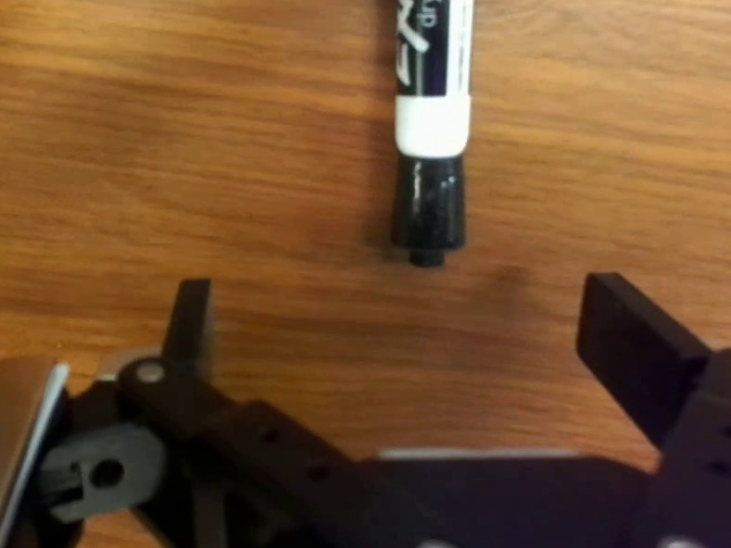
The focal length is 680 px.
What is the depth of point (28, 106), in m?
0.18
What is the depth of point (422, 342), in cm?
19.3
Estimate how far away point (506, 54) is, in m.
0.17
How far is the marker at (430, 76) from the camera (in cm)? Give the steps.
Actual size ~ 1.8 cm
Edges: (395, 75), (470, 78)
Size in the image = sqrt((470 - 395)**2 + (78 - 75)**2) = 75 px
Distance from the camera = focal length * actual size / size in the image = 680 * 1.8 / 75 = 16.3 cm
